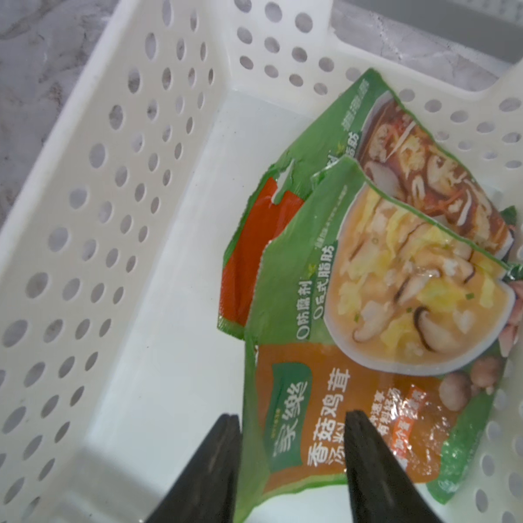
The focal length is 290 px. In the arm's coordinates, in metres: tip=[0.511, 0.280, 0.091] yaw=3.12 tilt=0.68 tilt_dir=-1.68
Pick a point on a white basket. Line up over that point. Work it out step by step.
White basket: pixel (144, 382)
Where the gripper would land: (291, 410)
Error right in the picture ≈ -0.075 m
Error up in the picture ≈ 0.002 m
Picture right, in the arm's axes = (cos(yaw), sin(yaw)) = (cos(3.12), sin(3.12)) = (-1.000, 0.022)
Picture up, in the arm's axes = (-sin(yaw), cos(yaw)) = (-0.022, -1.000)
Move = error right × picture right + error up × picture up = -0.075 × (-1.000, 0.022) + 0.002 × (-0.022, -1.000) = (0.075, -0.004) m
New position = tip + move = (0.511, 0.280) + (0.075, -0.004) = (0.586, 0.276) m
Distance to move = √(0.075² + (-0.004)²) = 0.075 m
Lined up before the move (within 0.02 m)? 0.075 ≥ 0.02, so no
